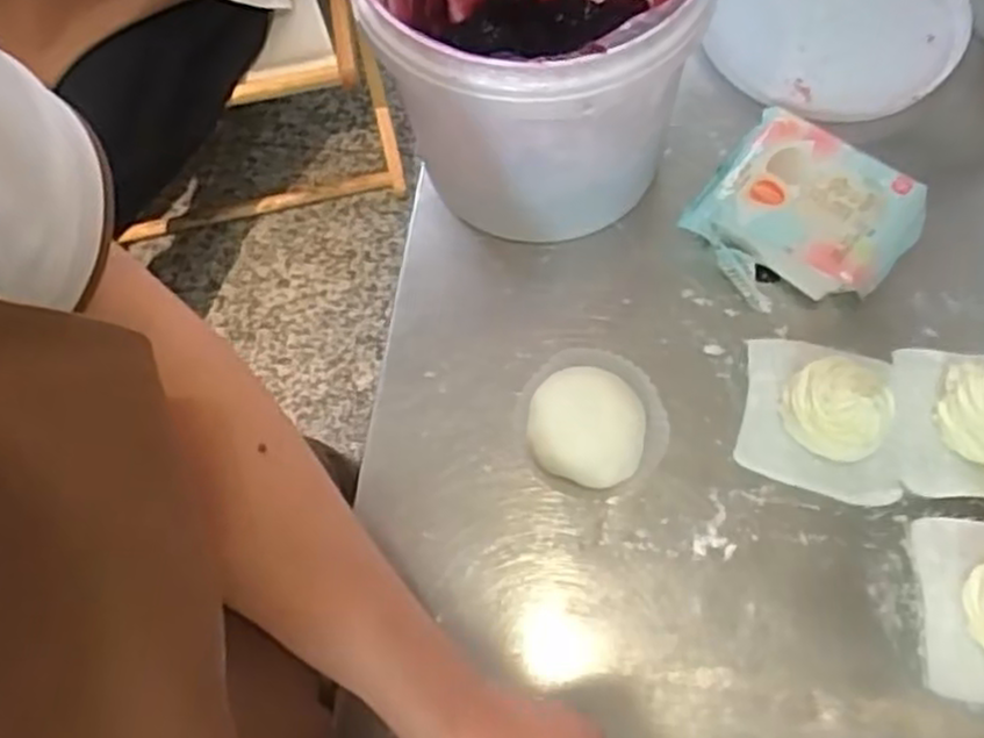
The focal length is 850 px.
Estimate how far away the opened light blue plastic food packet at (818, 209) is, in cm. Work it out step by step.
Endpoints: (872, 155), (753, 307)
True size: about 13.0 cm
Size in the image = sqrt((872 - 753)^2 + (307 - 155)^2) = 193 px
Distance from the camera = focal length * true size / size in the image = 850 * 13.0 / 193 = 57.3 cm
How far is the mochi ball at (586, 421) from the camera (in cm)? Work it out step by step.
Endpoints: (586, 366), (586, 489)
True size: about 7.5 cm
Size in the image = 489 - 366 = 123 px
Distance from the camera = focal length * true size / size in the image = 850 * 7.5 / 123 = 51.8 cm
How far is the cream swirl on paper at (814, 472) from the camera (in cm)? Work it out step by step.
Endpoints: (733, 452), (896, 451)
True size: about 9.8 cm
Size in the image = sqrt((896 - 733)^2 + (452 - 451)^2) = 163 px
Distance from the camera = focal length * true size / size in the image = 850 * 9.8 / 163 = 51.1 cm
